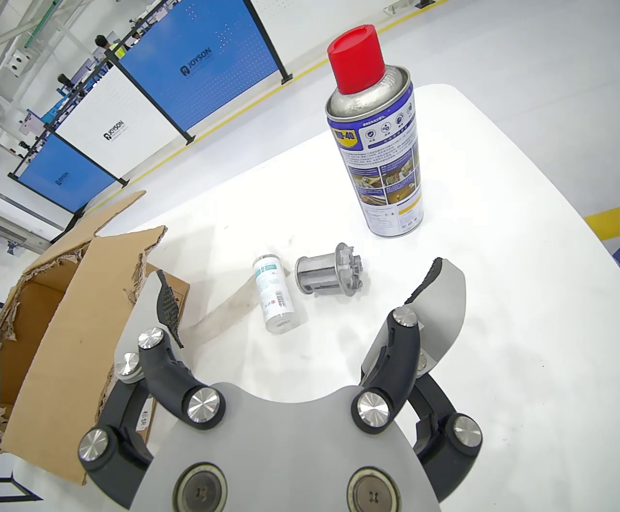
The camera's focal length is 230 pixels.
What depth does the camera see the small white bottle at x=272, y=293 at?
0.276 m

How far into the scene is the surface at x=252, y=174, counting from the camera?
0.500 m

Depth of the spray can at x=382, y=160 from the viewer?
0.182 m

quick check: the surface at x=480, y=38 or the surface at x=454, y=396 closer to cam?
The surface at x=454, y=396

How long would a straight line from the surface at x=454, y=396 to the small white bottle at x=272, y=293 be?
0.197 m

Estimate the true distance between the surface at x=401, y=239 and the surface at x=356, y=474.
0.255 m

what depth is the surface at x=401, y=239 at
0.267 m

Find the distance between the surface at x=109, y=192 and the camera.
3.536 m

